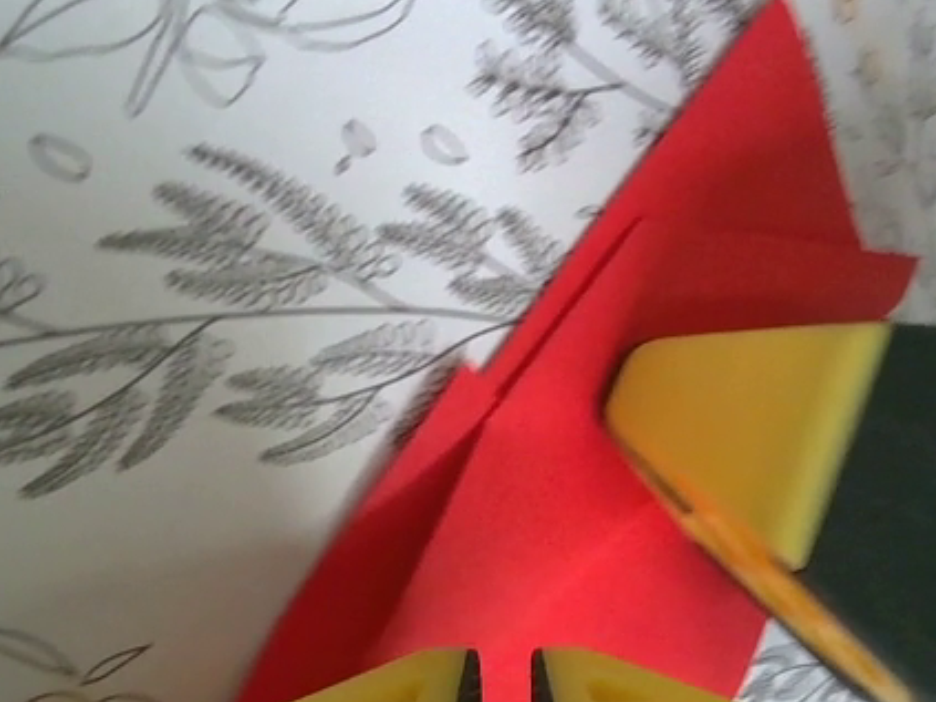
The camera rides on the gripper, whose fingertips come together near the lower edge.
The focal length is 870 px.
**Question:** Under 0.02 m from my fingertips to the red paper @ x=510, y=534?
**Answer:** No

